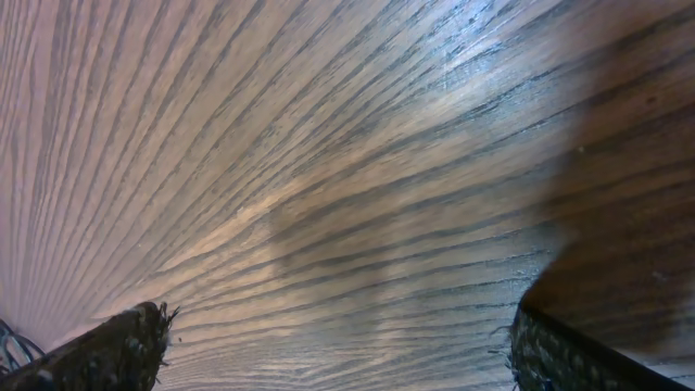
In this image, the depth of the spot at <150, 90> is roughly 0.136 meters.
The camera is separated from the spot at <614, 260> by 0.079 meters.
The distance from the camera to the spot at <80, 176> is 0.191 meters.
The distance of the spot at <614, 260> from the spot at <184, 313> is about 0.193 meters.
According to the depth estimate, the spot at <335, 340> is 0.138 meters from the camera.
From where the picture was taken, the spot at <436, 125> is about 0.088 meters away.
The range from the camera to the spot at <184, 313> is 0.192 meters.
